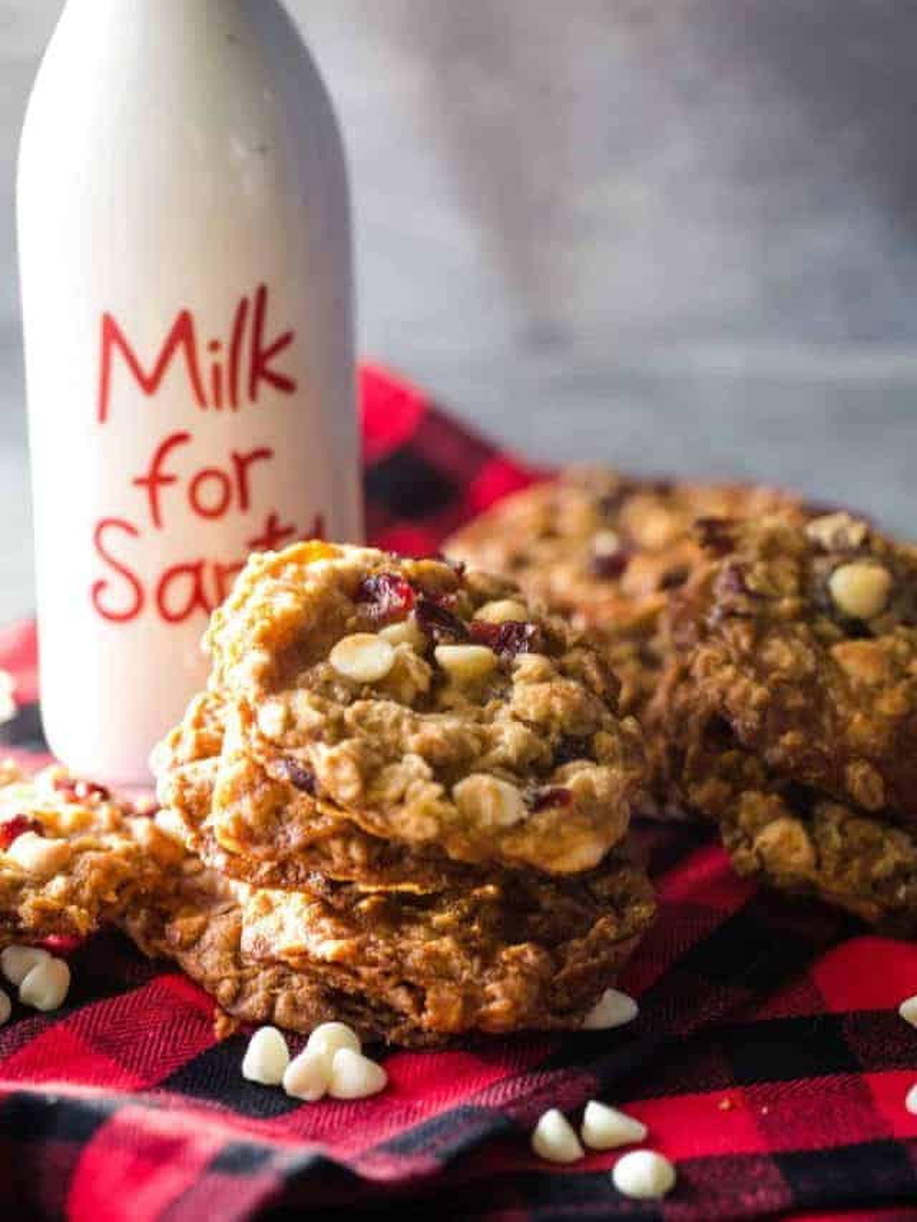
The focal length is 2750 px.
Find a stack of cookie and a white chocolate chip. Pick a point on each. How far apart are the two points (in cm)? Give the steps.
Stack of cookie: pixel (399, 805), depth: about 46.4 cm
White chocolate chip: pixel (490, 801), depth: about 46.7 cm
Gap across the image: about 1.6 cm
Depth gap = 46.7 - 46.4 = 0.3 cm
Straight-line distance = sqrt(gap across the image^2 + depth gap^2) = sqrt(1.6^2 + 0.3^2) = 1.6 cm
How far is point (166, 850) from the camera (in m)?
0.519
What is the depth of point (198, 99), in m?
0.548
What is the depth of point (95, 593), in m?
0.579
